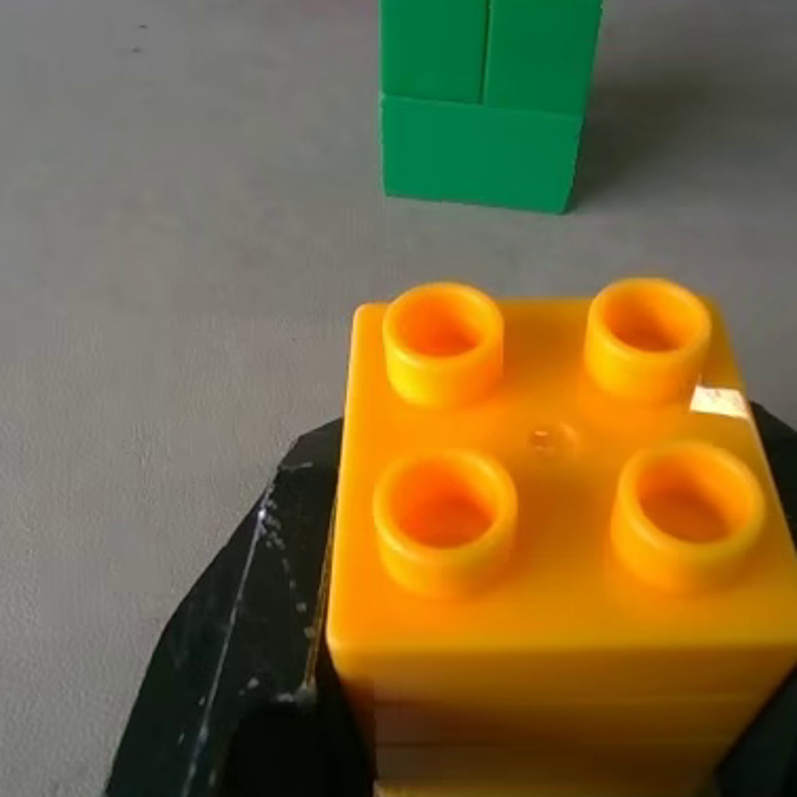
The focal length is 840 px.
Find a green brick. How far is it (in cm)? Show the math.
Pixel: (468, 153)
Edges: (383, 144), (574, 164)
Size in pixels = sqrt((574 - 383)**2 + (164 - 144)**2) = 192 px
Actual size ~ 3.1 cm
Depth = focal length * actual size / size in pixels = 840 * 3.1 / 192 = 13.6 cm
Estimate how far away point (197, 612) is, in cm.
7.0
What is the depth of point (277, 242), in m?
0.135
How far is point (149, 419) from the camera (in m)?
0.110
